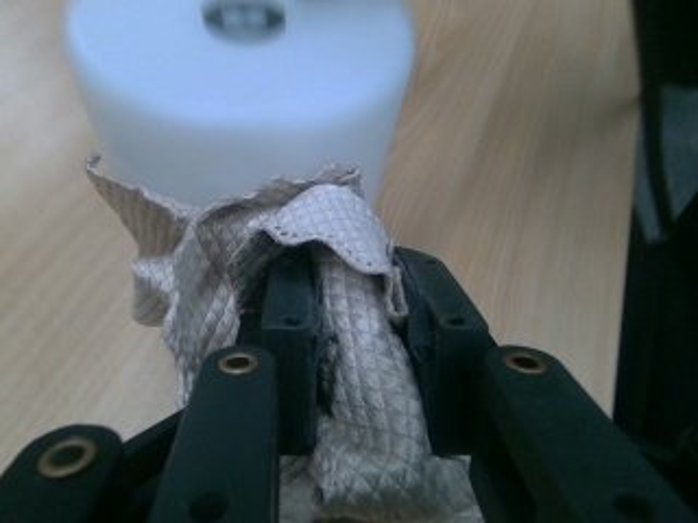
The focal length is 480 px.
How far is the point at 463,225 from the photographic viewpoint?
24.6 cm

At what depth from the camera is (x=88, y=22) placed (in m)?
0.099

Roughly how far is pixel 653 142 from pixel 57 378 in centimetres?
36.7

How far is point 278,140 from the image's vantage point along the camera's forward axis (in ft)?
0.320

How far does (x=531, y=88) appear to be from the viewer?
31.8 centimetres

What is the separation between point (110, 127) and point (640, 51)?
359 millimetres

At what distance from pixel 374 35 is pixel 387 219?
0.131 m

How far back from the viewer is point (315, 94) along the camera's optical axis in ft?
0.324

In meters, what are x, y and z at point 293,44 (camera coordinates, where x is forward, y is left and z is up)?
(0.107, 0.013, 0.049)

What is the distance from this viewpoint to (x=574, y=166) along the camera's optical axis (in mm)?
283

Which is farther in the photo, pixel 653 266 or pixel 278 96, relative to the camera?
pixel 653 266

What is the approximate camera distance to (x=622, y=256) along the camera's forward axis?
25.2cm

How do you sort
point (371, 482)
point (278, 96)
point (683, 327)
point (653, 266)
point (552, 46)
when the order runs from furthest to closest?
point (552, 46) → point (653, 266) → point (683, 327) → point (278, 96) → point (371, 482)

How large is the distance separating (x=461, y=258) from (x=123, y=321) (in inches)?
6.14

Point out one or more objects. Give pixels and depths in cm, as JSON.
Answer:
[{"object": "white cylinder", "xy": [241, 88], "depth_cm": 9.7}]

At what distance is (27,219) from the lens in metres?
0.205

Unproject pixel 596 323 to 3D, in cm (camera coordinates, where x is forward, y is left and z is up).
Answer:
(22.6, -11.2, -2.8)

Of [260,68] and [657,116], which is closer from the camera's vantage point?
[260,68]
